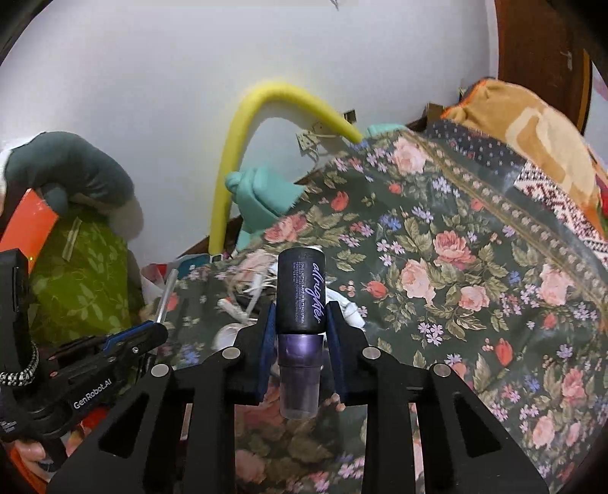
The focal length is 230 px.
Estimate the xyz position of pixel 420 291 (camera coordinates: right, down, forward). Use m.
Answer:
(0.126, 0.041, 0.215)

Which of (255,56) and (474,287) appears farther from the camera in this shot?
(255,56)

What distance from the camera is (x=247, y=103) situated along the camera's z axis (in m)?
0.637

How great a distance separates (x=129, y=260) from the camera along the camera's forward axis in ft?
2.506

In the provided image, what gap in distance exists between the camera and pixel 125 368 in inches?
4.09

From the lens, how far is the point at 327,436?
0.138 meters

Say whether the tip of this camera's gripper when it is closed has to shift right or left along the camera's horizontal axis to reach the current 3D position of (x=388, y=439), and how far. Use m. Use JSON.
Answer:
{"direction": "right", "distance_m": 0.021}

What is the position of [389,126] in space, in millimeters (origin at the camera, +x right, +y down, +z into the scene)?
(233, -315, 497)

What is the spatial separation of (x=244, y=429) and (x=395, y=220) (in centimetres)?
25.6

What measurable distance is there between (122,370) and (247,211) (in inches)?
25.17

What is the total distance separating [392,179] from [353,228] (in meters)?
0.097

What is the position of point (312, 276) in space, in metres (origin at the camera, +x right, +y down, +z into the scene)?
(0.008, 0.012, 0.118)

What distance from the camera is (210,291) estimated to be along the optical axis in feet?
0.842

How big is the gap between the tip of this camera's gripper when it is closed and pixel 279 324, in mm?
21

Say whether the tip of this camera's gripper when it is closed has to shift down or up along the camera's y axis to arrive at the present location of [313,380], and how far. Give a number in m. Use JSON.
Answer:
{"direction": "down", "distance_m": 0.025}

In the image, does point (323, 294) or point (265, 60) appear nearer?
point (323, 294)

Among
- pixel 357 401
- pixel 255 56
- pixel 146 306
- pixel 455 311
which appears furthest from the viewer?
pixel 255 56

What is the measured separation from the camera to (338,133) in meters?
0.918

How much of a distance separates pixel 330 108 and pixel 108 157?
0.774 metres

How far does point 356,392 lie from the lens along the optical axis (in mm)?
61

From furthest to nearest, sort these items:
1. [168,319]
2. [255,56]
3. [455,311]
[255,56] > [168,319] > [455,311]

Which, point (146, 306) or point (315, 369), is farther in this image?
point (146, 306)

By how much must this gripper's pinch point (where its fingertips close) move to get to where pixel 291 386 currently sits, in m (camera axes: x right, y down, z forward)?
(-0.004, 0.028, -0.030)

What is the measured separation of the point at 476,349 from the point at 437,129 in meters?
0.352

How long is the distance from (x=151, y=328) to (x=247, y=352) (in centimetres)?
12.6

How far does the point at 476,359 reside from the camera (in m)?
0.140

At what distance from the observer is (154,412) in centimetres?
4.3
